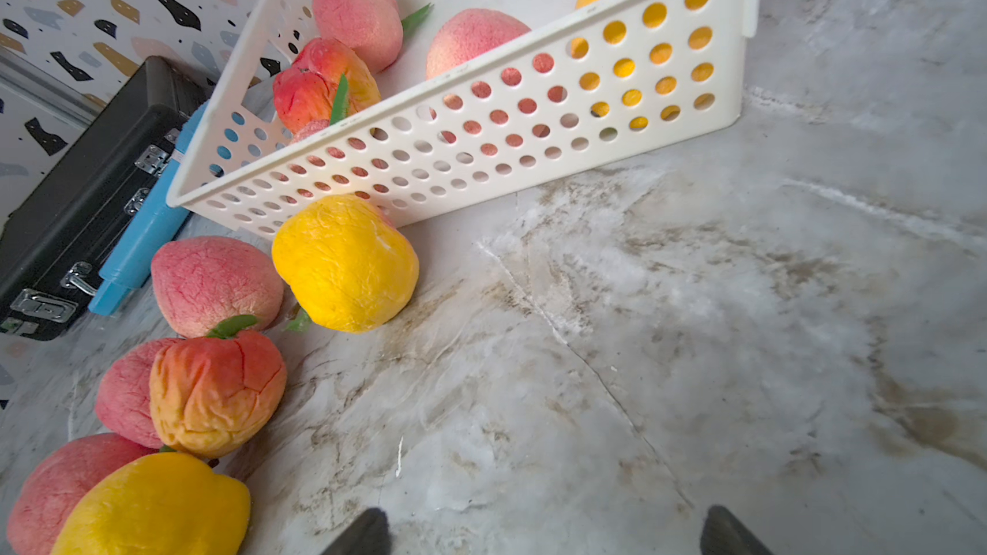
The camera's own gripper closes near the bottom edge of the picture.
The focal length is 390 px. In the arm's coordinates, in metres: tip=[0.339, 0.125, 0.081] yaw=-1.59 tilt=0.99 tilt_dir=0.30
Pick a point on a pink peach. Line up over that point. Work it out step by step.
Pink peach: at (124, 385)
Spot straight below the gripper: (620, 523)
Offset right in the picture: about -0.269 m
Offset up in the picture: about 0.062 m
Picture right, in the arm's axes = (cos(yaw), sin(yaw)) = (cos(-1.59), sin(-1.59)) = (-0.019, -1.000)
Picture up, in the arm's axes = (-sin(yaw), cos(yaw)) = (1.000, -0.019)
Move = offset right * picture right + offset up * picture up = -0.269 * (-0.019, -1.000) + 0.062 * (1.000, -0.019) = (0.067, 0.268) m
New position = tip + move = (0.339, 0.125) + (0.067, 0.268) = (0.406, 0.393) m
Distance to move = sqrt(0.067^2 + 0.268^2) = 0.276 m
Lined up to begin with (within 0.02 m)? 0.276 >= 0.02, so no
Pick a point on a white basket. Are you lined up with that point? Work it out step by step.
White basket: at (421, 156)
Spot straight below the gripper: (620, 523)
Offset right in the picture: about -0.078 m
Offset up in the picture: about 0.158 m
Picture right, in the arm's axes = (cos(yaw), sin(yaw)) = (cos(-1.59), sin(-1.59)) = (-0.019, -1.000)
Picture up, in the arm's axes = (-sin(yaw), cos(yaw)) = (1.000, -0.019)
Move = offset right * picture right + offset up * picture up = -0.078 * (-0.019, -1.000) + 0.158 * (1.000, -0.019) = (0.159, 0.075) m
New position = tip + move = (0.339, 0.125) + (0.159, 0.075) = (0.498, 0.200) m
Distance to move = sqrt(0.159^2 + 0.075^2) = 0.176 m
Lined up (within 0.02 m)? 0.176 >= 0.02, so no
